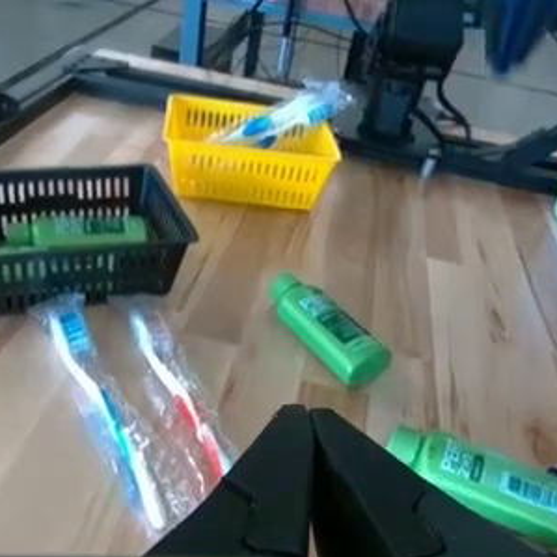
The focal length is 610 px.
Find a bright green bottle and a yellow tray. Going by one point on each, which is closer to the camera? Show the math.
Bright green bottle: pixel (325, 326), depth ≈ 39.1 cm
Yellow tray: pixel (278, 176), depth ≈ 52.3 cm
Comparison: 39.1 < 52.3
Closer to the camera: bright green bottle
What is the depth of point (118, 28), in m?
3.884
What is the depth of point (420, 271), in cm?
50.7
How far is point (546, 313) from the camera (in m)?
0.484
